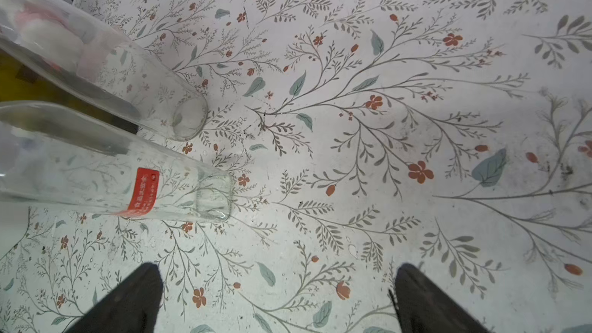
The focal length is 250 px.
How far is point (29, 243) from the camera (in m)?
0.44
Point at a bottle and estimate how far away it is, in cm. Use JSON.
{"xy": [6, 153], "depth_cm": 14.0}
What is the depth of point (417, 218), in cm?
21.7
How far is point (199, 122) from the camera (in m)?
0.34
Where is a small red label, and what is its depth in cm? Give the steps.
Position in the image: (148, 176)
Edges: (132, 217), (153, 170)
Size in the image = sqrt((153 - 132)^2 + (217 - 170)^2) = 51 px
Actual size: about 3.9 cm
Depth = focal length * actual size / size in the image = 250 * 3.9 / 51 = 19.1 cm
